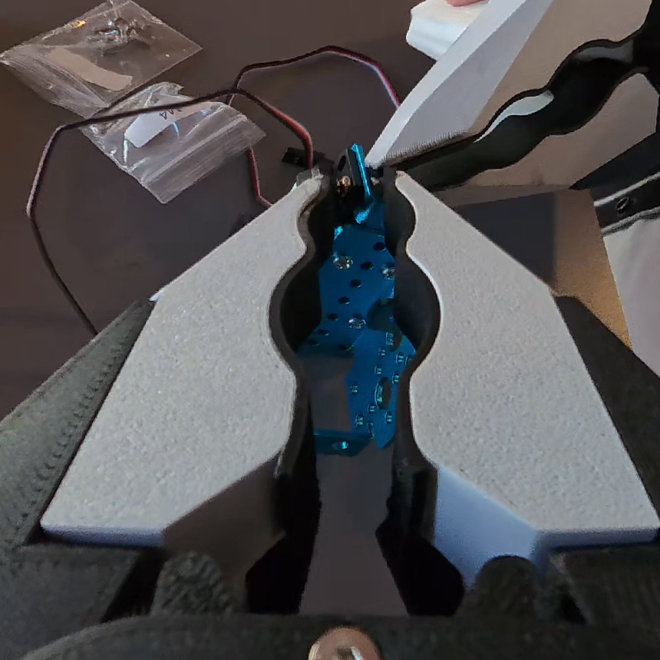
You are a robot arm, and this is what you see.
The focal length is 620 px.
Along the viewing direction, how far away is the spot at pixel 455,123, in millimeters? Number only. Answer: 146
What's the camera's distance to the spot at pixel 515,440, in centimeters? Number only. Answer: 7.5
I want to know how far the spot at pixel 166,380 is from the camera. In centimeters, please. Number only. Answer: 8.5
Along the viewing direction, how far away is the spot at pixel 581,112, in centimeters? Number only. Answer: 16.9
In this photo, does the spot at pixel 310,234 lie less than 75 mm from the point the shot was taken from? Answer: Nope.
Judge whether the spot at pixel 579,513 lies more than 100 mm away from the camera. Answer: Nope.
